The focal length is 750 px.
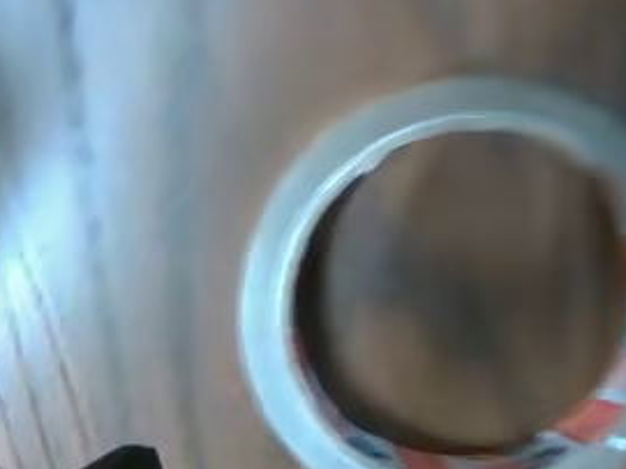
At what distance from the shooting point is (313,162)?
151 millimetres

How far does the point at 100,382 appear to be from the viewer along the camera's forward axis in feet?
0.542

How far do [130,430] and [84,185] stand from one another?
0.053 meters

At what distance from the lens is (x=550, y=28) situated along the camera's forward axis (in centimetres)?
14.3

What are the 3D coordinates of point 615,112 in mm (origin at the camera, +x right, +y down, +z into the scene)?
(62, -25, 146)

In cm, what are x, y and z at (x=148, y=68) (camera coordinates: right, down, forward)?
(-3.0, -3.1, 14.8)

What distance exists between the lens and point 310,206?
5.91 inches

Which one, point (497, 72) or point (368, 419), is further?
point (368, 419)

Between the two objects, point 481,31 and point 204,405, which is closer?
point 481,31

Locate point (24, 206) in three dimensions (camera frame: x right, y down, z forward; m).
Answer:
(-0.054, -0.005, 0.156)

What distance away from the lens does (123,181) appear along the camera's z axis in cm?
15.4

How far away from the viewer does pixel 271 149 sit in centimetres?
15.1

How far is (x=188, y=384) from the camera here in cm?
16.5

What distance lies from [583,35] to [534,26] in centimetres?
1.0

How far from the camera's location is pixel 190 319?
6.34 inches

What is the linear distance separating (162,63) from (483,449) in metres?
0.106

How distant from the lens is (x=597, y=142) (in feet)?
0.485

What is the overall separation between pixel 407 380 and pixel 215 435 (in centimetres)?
4.3

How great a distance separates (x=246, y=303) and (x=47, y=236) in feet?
0.131

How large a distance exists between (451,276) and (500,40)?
49 millimetres
